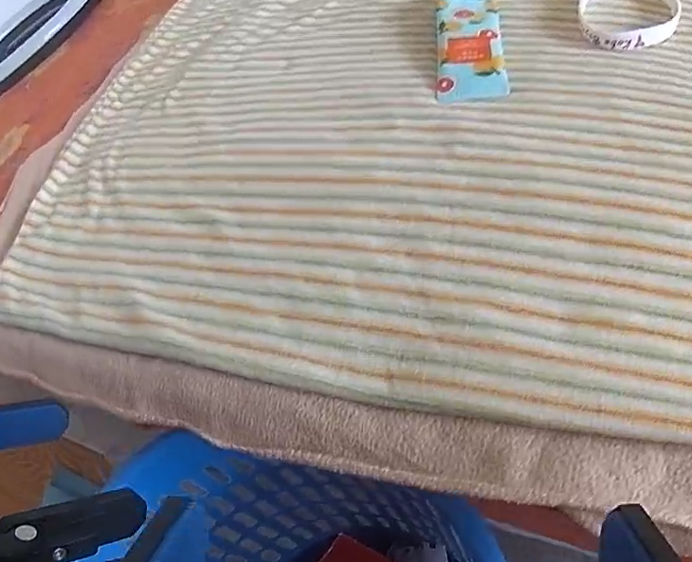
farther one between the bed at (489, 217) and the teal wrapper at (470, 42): The teal wrapper
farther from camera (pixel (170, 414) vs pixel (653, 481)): Pixel (170, 414)
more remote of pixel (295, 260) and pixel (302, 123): Pixel (302, 123)
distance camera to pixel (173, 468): 0.311 m
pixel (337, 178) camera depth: 0.279 m
